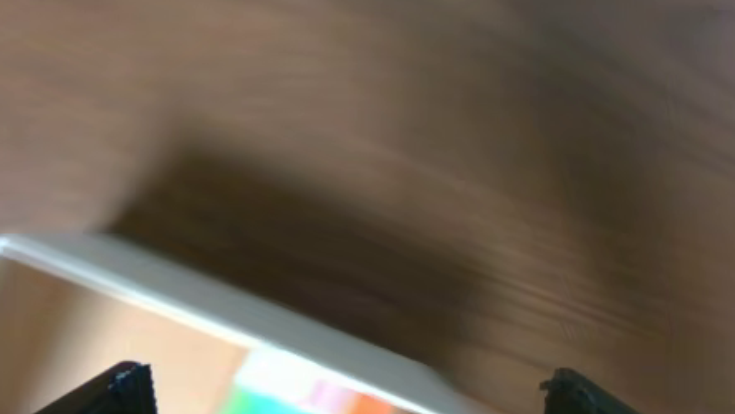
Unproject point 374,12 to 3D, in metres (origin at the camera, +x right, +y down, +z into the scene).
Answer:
(0.004, -0.105, 0.292)

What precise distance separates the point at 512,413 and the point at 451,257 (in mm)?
92

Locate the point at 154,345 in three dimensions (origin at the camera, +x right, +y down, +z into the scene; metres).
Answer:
(-0.106, 0.069, 0.262)

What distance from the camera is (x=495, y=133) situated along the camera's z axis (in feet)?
0.986

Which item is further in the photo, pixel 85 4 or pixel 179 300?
pixel 85 4

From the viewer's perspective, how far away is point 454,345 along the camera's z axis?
0.957 feet

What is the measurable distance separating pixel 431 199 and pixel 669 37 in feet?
0.567

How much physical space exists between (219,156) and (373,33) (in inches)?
4.16

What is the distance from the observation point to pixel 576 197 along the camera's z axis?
1.008 ft

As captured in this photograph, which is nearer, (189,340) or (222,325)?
(222,325)

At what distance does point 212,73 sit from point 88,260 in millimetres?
125

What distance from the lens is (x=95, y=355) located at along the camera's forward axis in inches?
10.15

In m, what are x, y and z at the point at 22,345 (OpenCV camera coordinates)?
(-0.164, 0.066, 0.246)

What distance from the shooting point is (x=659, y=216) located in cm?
31.5

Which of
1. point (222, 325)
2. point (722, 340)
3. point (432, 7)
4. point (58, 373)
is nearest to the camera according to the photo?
point (222, 325)

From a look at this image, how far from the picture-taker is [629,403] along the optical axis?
1.008ft

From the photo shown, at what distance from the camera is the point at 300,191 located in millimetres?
282

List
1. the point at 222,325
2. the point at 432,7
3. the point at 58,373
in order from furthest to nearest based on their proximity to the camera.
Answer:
the point at 432,7
the point at 58,373
the point at 222,325

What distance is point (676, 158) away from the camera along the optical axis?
0.318 metres

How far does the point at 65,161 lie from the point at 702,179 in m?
0.352

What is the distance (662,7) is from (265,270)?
0.274 m

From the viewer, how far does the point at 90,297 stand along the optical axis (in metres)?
0.259
